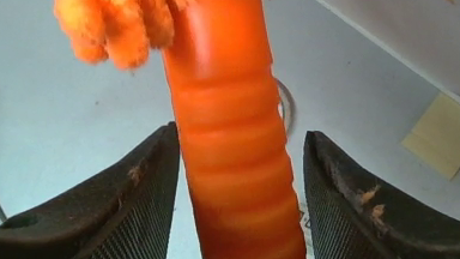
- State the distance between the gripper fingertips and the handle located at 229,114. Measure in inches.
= 1.3
